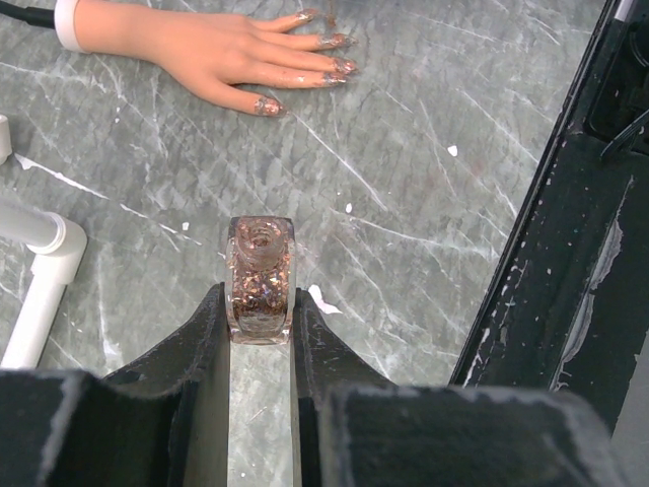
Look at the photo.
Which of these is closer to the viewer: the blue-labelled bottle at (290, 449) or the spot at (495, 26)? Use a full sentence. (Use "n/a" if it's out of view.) n/a
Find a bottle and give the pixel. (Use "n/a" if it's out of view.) (261, 289)
